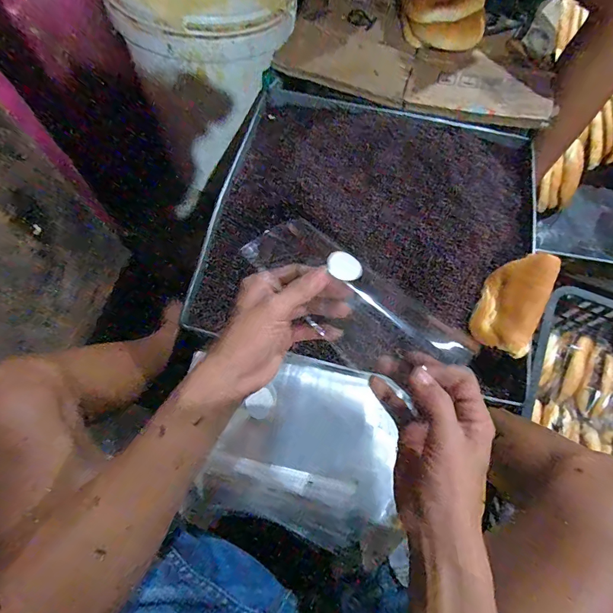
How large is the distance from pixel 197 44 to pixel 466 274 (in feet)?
1.697

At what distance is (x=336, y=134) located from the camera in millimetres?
618

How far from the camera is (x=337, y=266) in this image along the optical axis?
32.7 cm

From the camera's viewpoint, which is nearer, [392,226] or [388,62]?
[392,226]

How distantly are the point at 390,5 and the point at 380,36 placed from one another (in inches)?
2.16

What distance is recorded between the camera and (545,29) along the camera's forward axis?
2.194 feet

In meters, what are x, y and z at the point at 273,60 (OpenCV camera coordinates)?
(-0.058, -0.437, 0.659)

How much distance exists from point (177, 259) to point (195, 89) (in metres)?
0.343

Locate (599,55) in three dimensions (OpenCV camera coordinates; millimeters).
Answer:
(507, -435, 643)

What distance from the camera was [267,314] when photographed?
300mm

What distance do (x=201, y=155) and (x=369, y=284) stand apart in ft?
1.380

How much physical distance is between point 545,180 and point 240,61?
25.97 inches

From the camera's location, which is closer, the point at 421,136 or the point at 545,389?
the point at 421,136

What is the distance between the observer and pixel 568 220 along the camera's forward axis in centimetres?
97.2

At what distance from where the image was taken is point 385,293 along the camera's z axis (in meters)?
0.524

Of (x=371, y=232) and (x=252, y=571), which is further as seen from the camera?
(x=371, y=232)

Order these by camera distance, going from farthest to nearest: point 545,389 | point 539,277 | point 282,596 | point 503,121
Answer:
point 545,389 → point 503,121 → point 539,277 → point 282,596

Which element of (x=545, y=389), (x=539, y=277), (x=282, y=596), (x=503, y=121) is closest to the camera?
(x=282, y=596)

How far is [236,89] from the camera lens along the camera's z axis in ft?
2.128

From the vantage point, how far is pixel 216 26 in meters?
0.554

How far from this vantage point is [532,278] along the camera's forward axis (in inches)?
19.33

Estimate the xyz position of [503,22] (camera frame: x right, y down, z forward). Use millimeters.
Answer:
(363, -523, 683)

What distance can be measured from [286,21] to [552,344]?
29.43 inches
